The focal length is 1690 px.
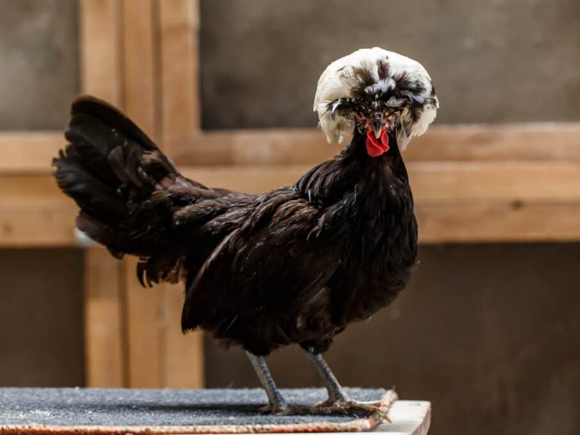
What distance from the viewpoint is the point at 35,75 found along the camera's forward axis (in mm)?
4594

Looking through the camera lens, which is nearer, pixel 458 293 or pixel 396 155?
pixel 396 155

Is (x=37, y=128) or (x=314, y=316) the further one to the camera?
(x=37, y=128)

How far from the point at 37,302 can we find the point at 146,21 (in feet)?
2.74

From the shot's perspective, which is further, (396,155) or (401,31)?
(401,31)

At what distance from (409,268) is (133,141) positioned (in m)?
0.72

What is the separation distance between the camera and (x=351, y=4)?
4462 millimetres

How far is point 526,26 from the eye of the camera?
4.45 meters

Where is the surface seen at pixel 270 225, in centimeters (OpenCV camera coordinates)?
(-3, 1, 252)

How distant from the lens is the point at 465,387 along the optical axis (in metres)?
4.53

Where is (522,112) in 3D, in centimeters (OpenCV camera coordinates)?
(62, -28, 448)

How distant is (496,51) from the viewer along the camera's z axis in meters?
4.46

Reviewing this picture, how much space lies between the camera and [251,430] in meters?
2.35

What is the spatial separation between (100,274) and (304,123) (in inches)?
26.3

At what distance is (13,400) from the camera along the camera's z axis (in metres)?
2.99

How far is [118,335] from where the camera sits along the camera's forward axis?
443 centimetres

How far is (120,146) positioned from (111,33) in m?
1.46

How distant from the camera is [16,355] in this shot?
15.2ft

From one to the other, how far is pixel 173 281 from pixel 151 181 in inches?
7.2

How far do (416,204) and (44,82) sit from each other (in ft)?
3.51

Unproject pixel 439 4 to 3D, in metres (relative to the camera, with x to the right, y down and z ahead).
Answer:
(0.39, -0.56, 4.45)
